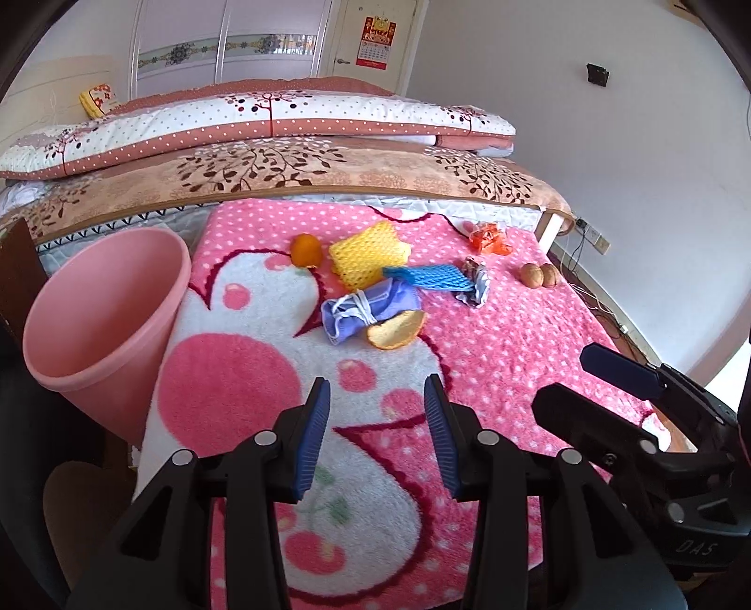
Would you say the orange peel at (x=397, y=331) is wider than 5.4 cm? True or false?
false

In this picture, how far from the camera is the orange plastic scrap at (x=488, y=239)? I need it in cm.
around 37 cm

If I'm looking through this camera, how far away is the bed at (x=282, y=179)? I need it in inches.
around 19 in

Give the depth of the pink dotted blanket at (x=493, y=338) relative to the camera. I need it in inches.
around 11 in

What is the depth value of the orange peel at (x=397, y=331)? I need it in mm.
around 246 mm

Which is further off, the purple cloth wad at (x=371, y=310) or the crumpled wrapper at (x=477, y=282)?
the crumpled wrapper

